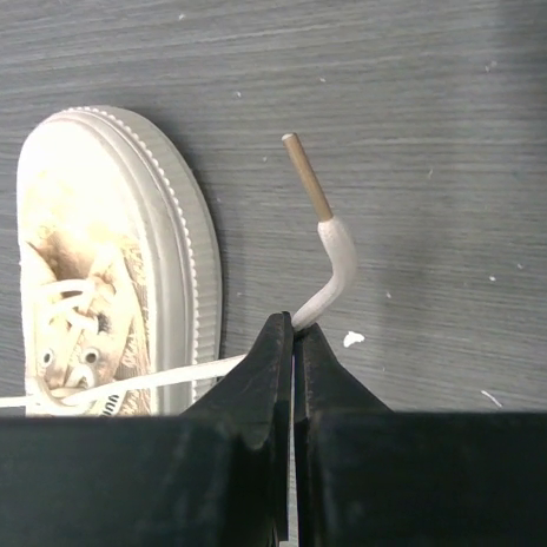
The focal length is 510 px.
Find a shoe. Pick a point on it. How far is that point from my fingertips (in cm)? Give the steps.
Where the fingertips would meet: pixel (294, 332), depth ~ 14.9 cm
Shoe: pixel (114, 228), depth ~ 23.1 cm
Forward = object depth - fingertip depth = 23.1 - 14.9 = 8.2 cm
Right of the fingertips ~ -8.3 cm
Down from the fingertips ~ -3.7 cm
Distance = sqrt(forward**2 + right**2 + down**2) = sqrt(8.2**2 + (-8.3)**2 + (-3.7)**2) = 12.2 cm
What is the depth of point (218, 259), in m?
0.25
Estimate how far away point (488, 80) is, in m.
0.20
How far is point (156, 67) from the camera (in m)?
0.27
